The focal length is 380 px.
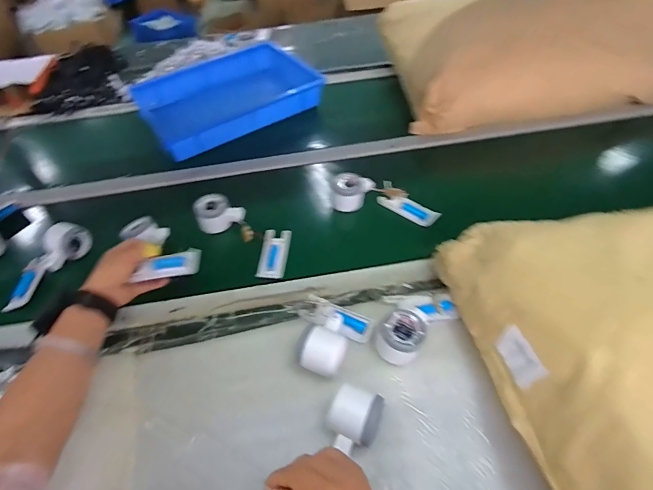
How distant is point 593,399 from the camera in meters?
0.387

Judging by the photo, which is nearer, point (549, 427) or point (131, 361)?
point (549, 427)

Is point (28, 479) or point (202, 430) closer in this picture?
point (28, 479)

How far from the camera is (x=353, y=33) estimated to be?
1308mm

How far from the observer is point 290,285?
2.002 ft

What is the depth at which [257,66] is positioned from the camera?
41.29 inches

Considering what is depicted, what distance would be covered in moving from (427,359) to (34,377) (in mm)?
490

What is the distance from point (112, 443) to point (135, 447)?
0.027 meters

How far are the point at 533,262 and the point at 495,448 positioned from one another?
224mm

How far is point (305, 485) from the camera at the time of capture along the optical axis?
34.1 cm

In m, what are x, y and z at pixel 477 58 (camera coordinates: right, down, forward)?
(0.291, -0.366, 0.769)

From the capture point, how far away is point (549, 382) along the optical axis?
1.381 ft

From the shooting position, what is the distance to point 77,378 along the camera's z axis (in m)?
0.432

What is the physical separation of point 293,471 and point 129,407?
9.76 inches

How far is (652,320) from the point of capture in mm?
395

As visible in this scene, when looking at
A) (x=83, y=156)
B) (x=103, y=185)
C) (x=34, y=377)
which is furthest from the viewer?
(x=83, y=156)

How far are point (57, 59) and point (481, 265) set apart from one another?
51.91 inches

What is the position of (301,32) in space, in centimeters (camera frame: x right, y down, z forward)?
(-9.2, -73.2, 128.9)

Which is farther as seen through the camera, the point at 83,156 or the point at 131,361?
the point at 83,156

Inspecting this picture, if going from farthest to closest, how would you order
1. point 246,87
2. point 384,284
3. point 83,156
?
point 246,87 → point 83,156 → point 384,284

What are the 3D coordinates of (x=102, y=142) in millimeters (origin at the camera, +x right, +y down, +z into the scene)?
(-595, -273, 937)

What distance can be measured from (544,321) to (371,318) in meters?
0.206

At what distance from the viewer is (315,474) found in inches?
13.47
